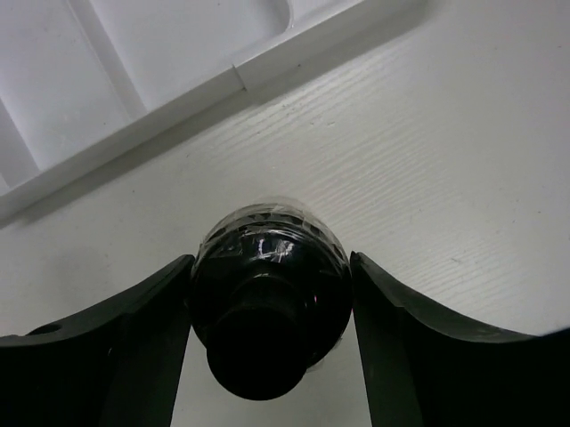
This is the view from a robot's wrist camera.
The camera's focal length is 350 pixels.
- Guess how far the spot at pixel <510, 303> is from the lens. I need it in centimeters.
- Depth: 22.0 centimeters.
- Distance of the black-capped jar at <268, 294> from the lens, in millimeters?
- Maybe 99 millimeters.
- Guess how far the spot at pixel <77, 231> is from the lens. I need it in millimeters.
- Its depth is about 224 millimeters.
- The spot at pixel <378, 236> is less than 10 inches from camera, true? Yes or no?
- Yes.
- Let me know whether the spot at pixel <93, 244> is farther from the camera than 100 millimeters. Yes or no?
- Yes.
